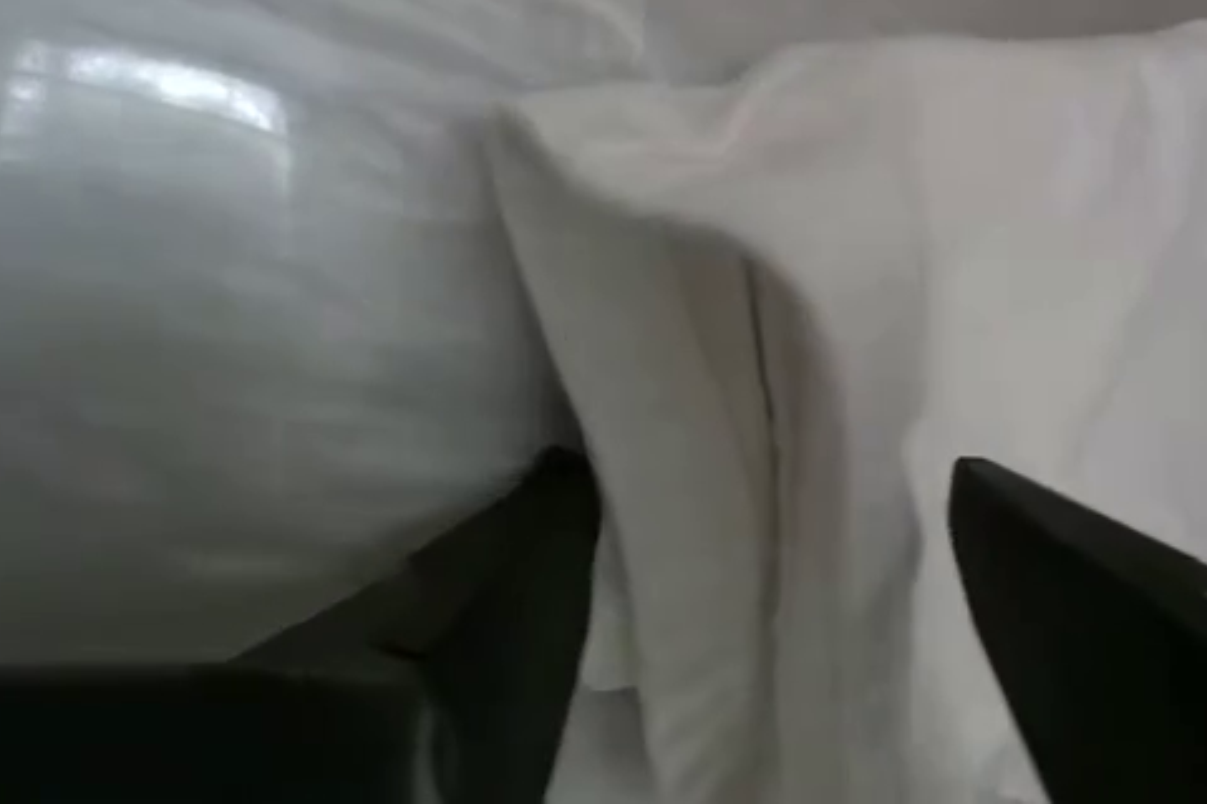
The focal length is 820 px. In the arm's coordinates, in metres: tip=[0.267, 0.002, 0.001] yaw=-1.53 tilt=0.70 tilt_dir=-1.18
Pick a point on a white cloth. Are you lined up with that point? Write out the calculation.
White cloth: at (1046, 220)
Where the gripper would land, going straight down: (727, 487)
Gap right in the picture ≈ 0.080 m
Gap up in the picture ≈ 0.040 m
Picture right, in the arm's axes = (cos(yaw), sin(yaw)) = (cos(-1.53), sin(-1.53)) = (0.041, -0.999)
Picture up, in the arm's axes = (-sin(yaw), cos(yaw)) = (0.999, 0.041)
Move = gap right × picture right + gap up × picture up = 0.080 × (0.041, -0.999) + 0.040 × (0.999, 0.041) = (0.043, -0.078) m
New position = tip + move = (0.267, 0.002) + (0.043, -0.078) = (0.310, -0.076) m
Distance to move = √(0.043² + (-0.078)²) = 0.089 m
Lined up (within 0.02 m)? 0.089 ≥ 0.02, so no
